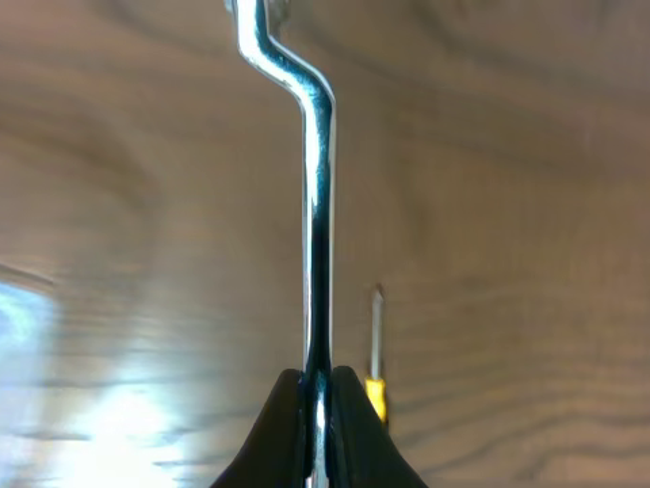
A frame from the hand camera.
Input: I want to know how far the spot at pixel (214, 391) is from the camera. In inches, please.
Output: The spot at pixel (214, 391) sits about 9.9 in away.
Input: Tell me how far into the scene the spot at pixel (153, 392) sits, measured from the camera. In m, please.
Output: Roughly 0.246 m.
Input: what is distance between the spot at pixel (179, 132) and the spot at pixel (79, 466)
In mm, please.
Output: Approximately 198 mm.
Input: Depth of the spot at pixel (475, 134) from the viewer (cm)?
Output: Depth: 26.4 cm.
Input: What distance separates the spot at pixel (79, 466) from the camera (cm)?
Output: It's 24.3 cm away.
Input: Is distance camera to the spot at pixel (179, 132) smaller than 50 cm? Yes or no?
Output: Yes.
